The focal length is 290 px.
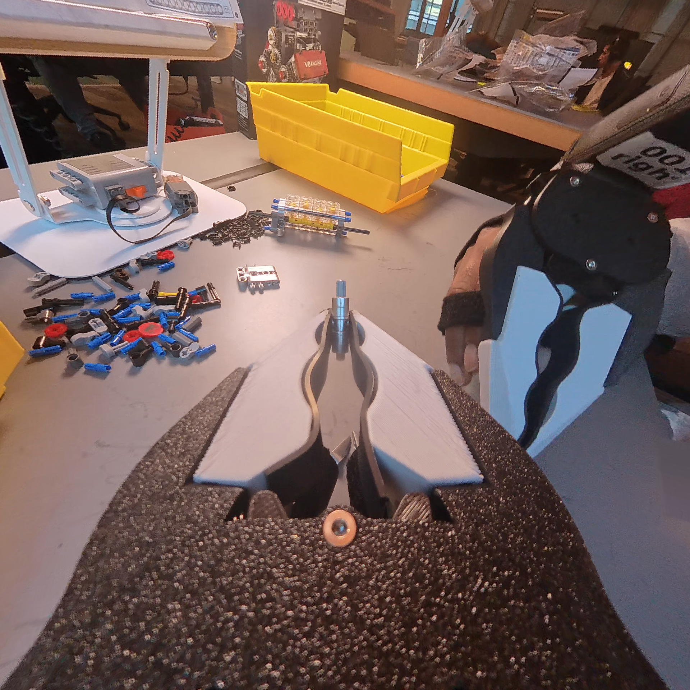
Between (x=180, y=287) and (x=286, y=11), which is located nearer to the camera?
(x=180, y=287)

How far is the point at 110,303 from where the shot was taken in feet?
0.797

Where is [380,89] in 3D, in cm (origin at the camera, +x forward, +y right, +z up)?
(59.9, 7.2, 52.9)

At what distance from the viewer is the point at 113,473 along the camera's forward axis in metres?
0.163

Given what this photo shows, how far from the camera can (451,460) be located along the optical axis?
6.8 cm

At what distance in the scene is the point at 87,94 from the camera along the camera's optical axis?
93.57 inches

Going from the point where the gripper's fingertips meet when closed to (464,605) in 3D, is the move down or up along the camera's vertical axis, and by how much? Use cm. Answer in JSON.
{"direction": "down", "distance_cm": 5.3}

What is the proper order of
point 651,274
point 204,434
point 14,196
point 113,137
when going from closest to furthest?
point 204,434
point 651,274
point 14,196
point 113,137

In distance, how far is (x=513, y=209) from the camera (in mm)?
151

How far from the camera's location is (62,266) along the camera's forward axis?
256mm

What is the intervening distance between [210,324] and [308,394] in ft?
0.638

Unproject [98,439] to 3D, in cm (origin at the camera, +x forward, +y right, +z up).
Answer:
(17.3, -14.8, -5.7)

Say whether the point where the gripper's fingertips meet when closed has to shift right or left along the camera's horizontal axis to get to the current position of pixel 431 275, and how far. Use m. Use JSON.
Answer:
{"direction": "right", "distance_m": 0.109}

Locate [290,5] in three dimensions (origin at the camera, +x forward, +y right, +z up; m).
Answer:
(0.480, -0.091, 0.564)

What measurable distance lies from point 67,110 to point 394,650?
253.6 centimetres

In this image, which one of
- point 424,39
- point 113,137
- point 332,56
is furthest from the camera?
point 113,137

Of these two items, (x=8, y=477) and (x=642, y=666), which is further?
(x=8, y=477)

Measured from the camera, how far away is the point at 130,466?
0.167m

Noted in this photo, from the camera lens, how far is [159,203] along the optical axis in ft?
1.125

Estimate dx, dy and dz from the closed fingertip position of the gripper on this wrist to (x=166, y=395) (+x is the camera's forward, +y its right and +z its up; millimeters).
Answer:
(47, -123, -49)

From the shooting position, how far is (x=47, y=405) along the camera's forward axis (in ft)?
0.592

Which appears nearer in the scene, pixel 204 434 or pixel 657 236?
pixel 204 434

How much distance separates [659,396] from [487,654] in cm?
48.9

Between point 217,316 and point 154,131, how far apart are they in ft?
0.853

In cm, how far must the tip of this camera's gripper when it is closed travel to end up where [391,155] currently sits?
34.4

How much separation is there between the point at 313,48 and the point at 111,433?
711 mm

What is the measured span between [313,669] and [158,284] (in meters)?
0.298
